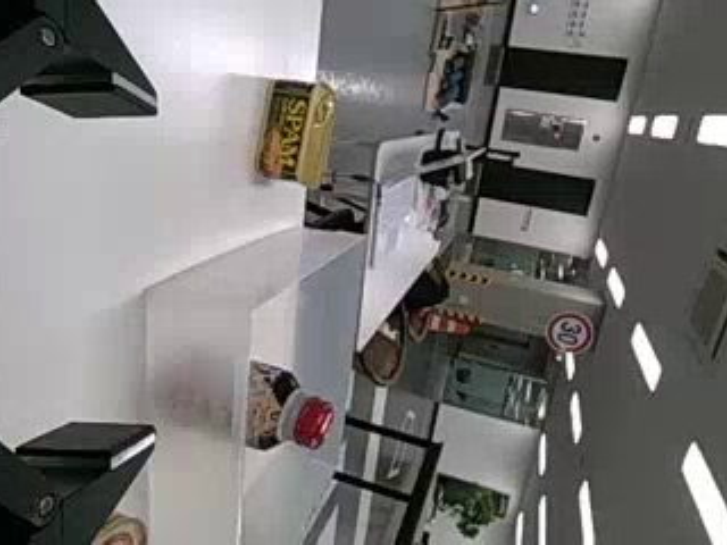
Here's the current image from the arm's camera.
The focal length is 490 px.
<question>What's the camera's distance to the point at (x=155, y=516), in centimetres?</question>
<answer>Somewhere near 41.7cm.</answer>
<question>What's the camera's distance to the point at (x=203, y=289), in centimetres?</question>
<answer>Somewhere near 36.7cm.</answer>
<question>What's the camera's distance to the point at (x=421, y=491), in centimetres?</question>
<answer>Somewhere near 189.9cm.</answer>
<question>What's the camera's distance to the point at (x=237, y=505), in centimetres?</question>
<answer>Somewhere near 37.9cm.</answer>
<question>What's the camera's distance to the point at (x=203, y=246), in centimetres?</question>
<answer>Somewhere near 42.3cm.</answer>
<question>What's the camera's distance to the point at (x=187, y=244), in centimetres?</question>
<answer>Somewhere near 40.3cm.</answer>
